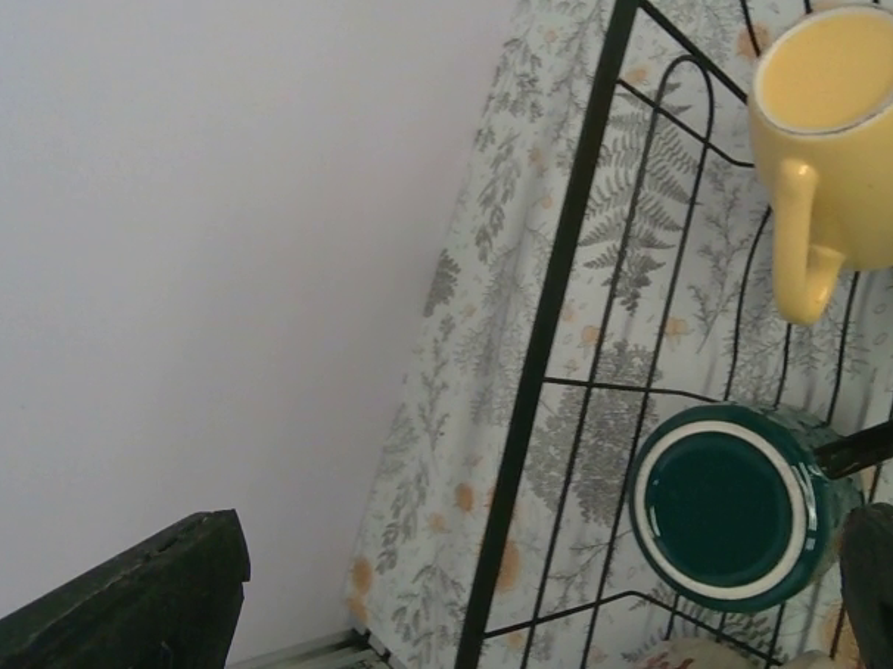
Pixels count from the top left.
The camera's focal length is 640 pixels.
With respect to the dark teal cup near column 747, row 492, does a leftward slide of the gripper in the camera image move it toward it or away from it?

Away from it

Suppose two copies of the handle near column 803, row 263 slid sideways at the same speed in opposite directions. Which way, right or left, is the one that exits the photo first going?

Right

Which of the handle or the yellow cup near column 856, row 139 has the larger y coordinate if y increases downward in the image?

The handle

